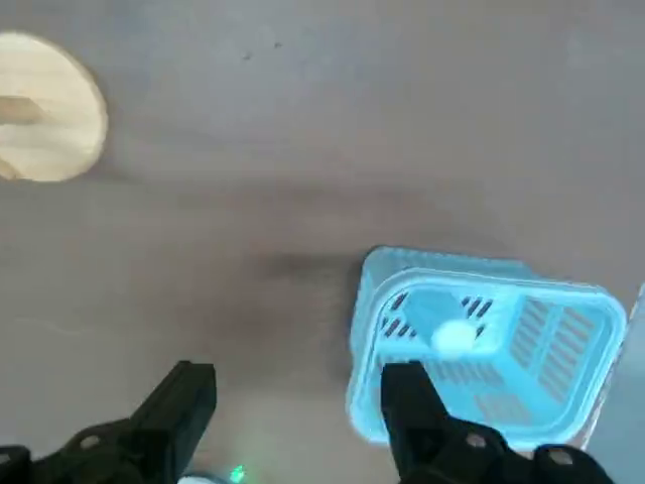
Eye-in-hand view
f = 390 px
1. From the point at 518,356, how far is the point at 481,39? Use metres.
around 0.413 m
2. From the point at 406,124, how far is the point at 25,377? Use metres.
around 0.598 m
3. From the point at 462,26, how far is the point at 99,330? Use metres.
around 0.579 m
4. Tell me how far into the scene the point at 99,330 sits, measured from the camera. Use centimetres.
around 50.9 cm
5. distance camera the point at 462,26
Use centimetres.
around 43.2 cm
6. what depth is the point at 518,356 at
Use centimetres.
around 54.2 cm
